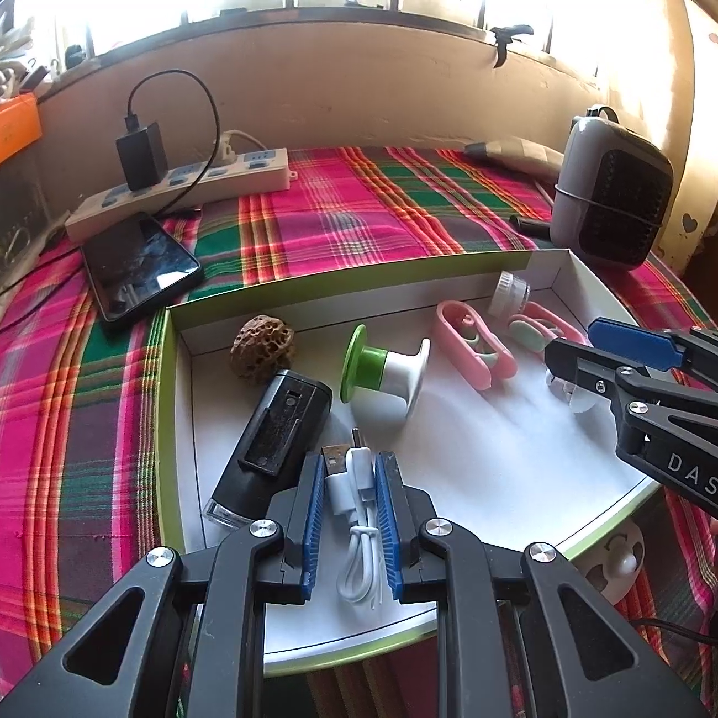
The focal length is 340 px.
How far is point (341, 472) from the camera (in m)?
0.120
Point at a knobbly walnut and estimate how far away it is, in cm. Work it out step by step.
Position in the image: (260, 348)
Edge pixels: (250, 381), (277, 318)
Span in pixels = √((277 − 250)² + (381 − 318)²) = 69 px
Real span ≈ 2.9 cm
Depth = focal length × real span ÷ span in pixels = 340 × 2.9 ÷ 69 = 14.3 cm
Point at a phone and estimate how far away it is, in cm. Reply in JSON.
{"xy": [139, 271], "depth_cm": 20.0}
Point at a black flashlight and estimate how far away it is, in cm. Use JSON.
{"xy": [272, 442], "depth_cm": 11.4}
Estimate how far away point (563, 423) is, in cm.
14.5
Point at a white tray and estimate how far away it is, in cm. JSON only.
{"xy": [515, 470], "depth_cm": 13.2}
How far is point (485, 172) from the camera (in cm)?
36.1
